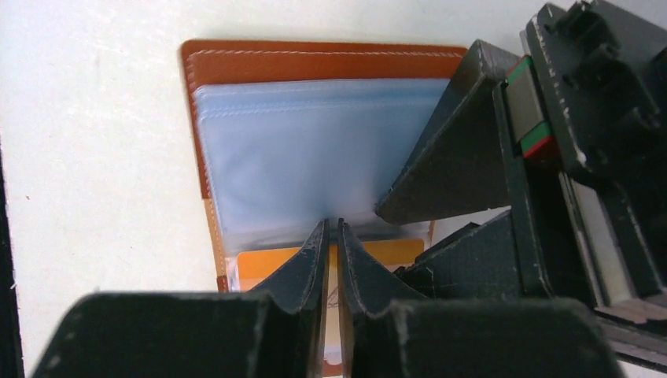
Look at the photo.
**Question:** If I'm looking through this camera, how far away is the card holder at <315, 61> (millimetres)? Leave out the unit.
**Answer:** 123

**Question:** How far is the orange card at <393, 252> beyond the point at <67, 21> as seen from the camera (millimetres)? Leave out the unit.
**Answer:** 50

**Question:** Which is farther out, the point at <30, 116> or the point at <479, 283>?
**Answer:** point at <30, 116>

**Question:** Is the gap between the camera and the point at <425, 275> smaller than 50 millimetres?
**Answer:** no

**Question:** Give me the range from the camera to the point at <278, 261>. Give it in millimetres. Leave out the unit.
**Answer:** 147

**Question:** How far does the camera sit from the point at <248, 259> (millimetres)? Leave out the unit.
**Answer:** 144

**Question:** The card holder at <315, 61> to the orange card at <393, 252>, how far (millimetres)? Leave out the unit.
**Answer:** 87

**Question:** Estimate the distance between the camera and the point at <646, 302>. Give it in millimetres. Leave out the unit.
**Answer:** 49

